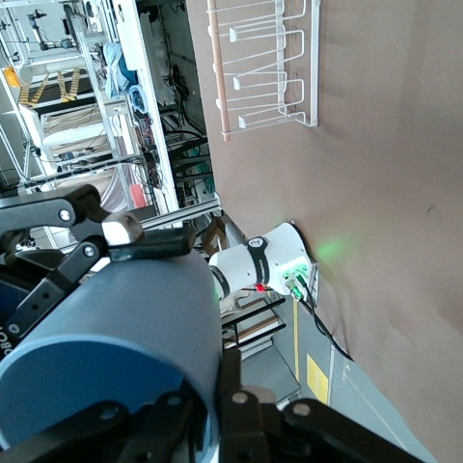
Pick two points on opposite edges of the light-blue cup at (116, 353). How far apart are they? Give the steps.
True size: about 6.8 cm
Opposite edges: (13, 350), (220, 357)
Size in pixels = sqrt((220 - 13)^2 + (357 - 350)^2) = 207 px
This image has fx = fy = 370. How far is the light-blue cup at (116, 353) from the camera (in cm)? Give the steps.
Depth = focal length * true size / size in pixels = 370 * 6.8 / 207 = 12.2 cm
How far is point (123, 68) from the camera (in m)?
2.678
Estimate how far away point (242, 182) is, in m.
1.320
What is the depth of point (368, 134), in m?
0.642
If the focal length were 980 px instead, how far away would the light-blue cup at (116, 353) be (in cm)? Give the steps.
Depth = focal length * true size / size in pixels = 980 * 6.8 / 207 = 32.2 cm
